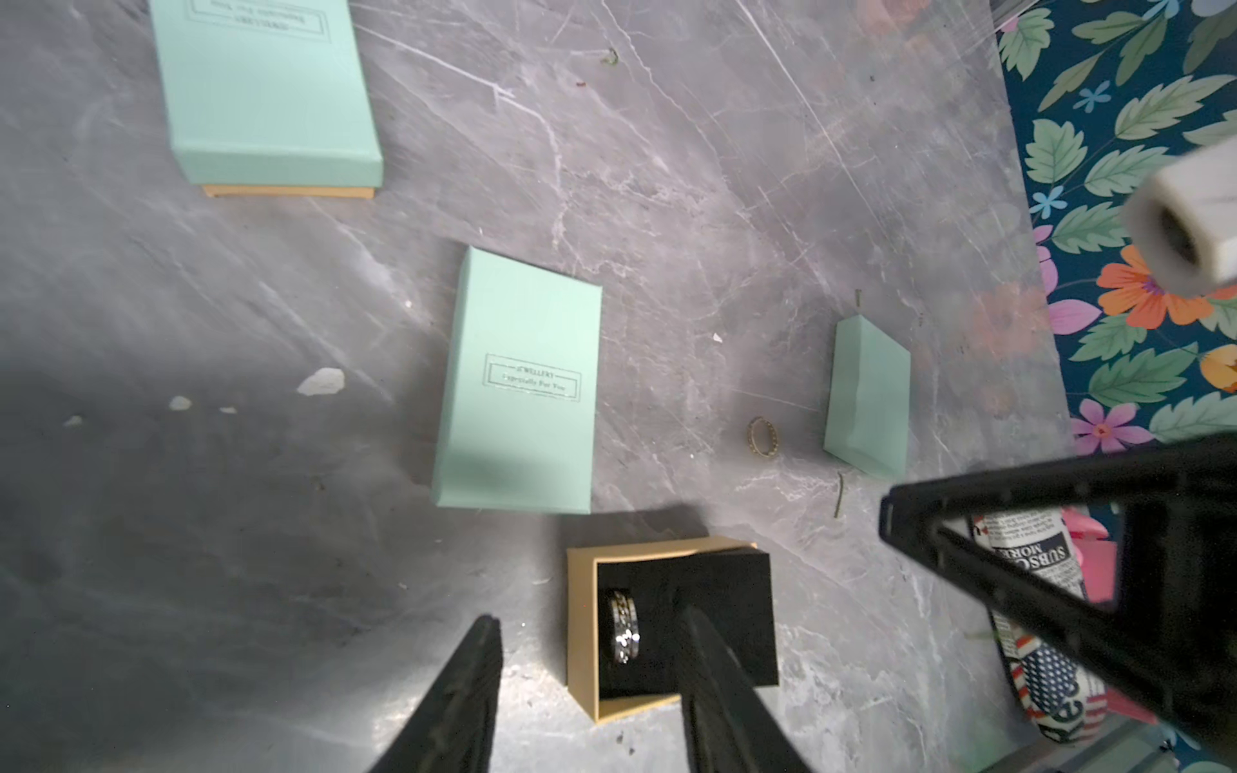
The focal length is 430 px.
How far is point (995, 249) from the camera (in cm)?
40.8
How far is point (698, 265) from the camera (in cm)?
22.8
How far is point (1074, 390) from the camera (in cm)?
47.2
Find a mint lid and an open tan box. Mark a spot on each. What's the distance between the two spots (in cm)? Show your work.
Mint lid: pixel (867, 401), depth ≈ 24.9 cm
Open tan box: pixel (580, 668), depth ≈ 15.3 cm
Difference in the image plane ≈ 18.2 cm
Depth difference = 24.9 − 15.3 = 9.6 cm
Total distance = √(difference in the image plane² + depth difference²) = √(18.2² + 9.6²) = 20.6 cm
